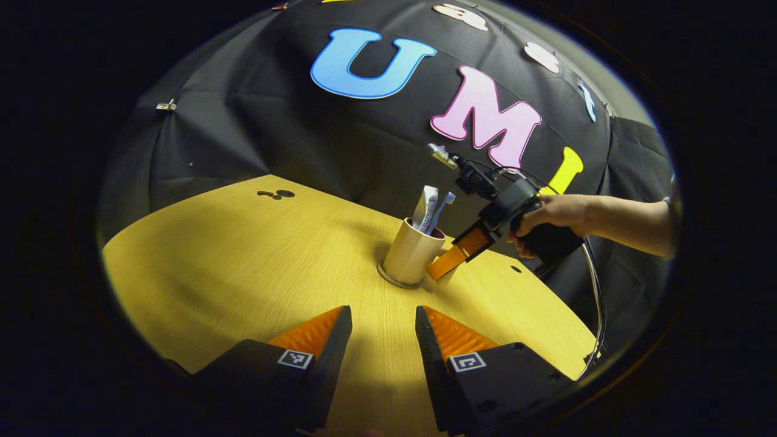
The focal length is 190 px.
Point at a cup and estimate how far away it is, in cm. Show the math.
Pixel: (416, 246)
Opposite edges: (392, 243), (429, 264)
Span in pixels = √((429 - 392)² + (264 - 243)²) = 43 px
Actual span ≈ 6.8 cm
Depth = focal length × actual span / span in pixels = 190 × 6.8 / 43 = 30.0 cm
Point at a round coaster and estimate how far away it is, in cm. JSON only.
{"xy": [395, 283], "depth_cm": 29.7}
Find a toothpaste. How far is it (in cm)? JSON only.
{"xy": [427, 202], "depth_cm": 28.8}
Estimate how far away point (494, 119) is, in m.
0.443
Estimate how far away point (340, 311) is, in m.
0.129
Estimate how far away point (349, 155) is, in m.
0.513
